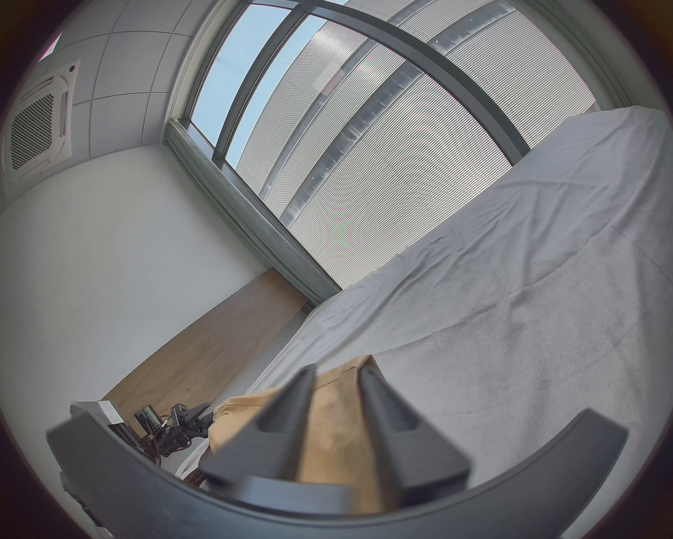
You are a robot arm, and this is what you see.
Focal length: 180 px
Range to point (x=224, y=354)? 0.858 m
Range to point (x=461, y=185)? 0.766 m
Range to point (x=327, y=220)? 1.168 m
Range to point (x=251, y=211)? 1.227 m
